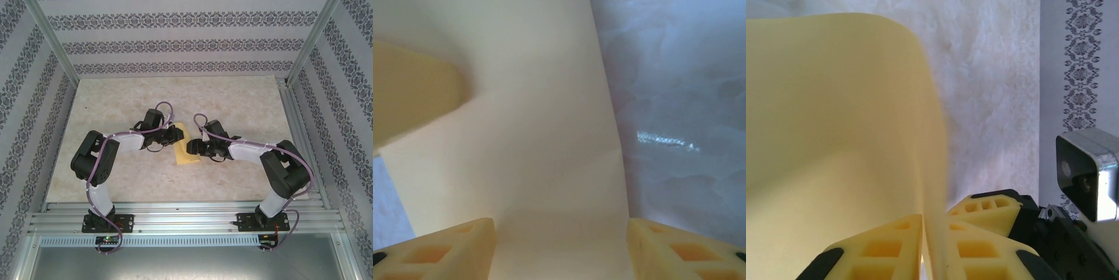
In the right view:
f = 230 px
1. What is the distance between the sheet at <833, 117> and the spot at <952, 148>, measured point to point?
roughly 12.9 cm
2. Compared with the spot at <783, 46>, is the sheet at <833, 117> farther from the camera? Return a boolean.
true
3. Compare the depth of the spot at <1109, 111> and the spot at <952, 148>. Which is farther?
the spot at <1109, 111>
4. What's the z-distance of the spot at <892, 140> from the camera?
roughly 16.0 cm
